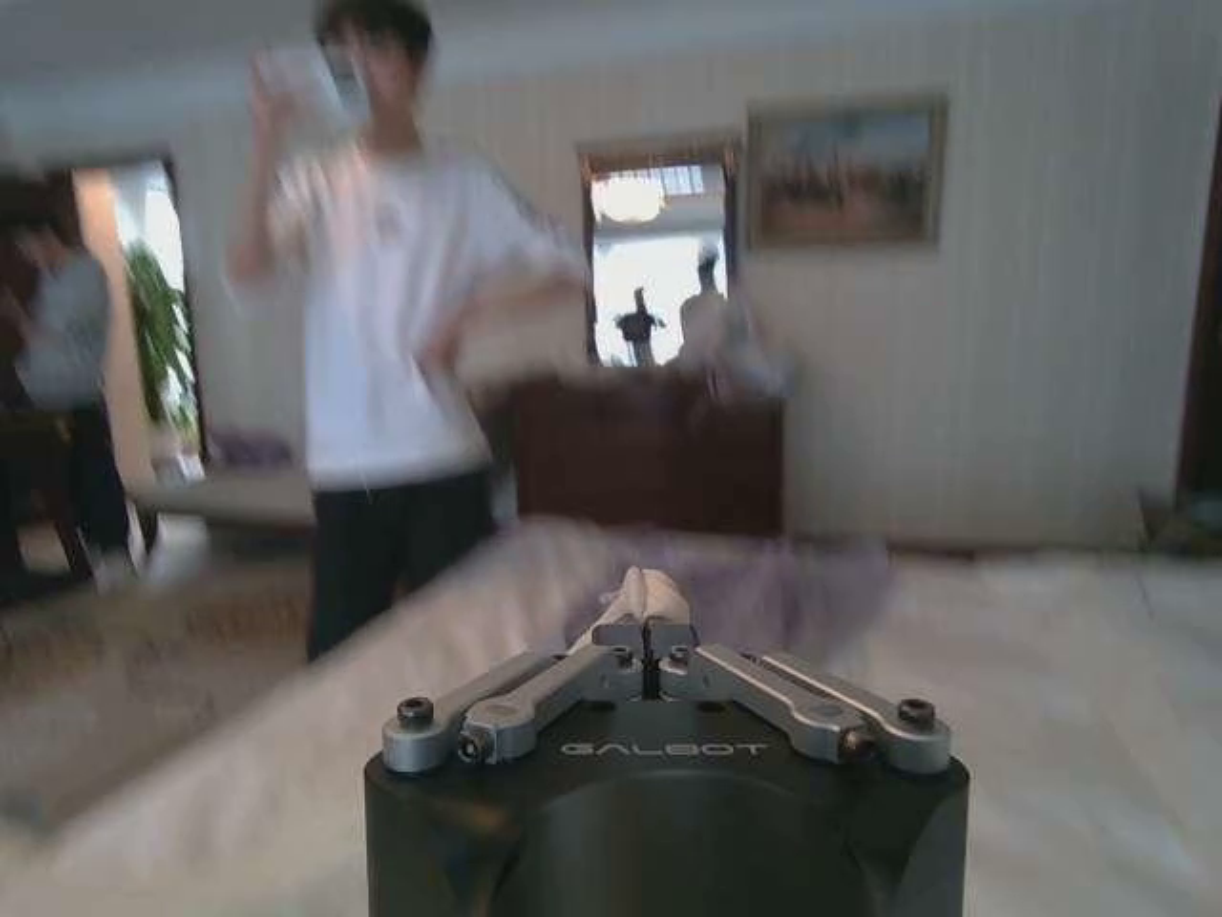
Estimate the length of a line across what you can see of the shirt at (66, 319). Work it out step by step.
Real size ≈ 68.5 cm
Edge pixels: (56, 407), (74, 253)
Apparent size = √((74 - 56)² + (407 - 253)²) = 155 px
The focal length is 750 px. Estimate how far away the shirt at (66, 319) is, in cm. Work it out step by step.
Distance from the camera = focal length × real size / apparent size = 750 × 68.5 / 155 = 331.5 cm
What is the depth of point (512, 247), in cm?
146.6
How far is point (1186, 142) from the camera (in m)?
2.810
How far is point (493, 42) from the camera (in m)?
3.462
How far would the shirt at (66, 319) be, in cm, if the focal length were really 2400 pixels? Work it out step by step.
Distance from the camera = focal length × real size / apparent size = 2400 × 68.5 / 155 = 1060.6 cm
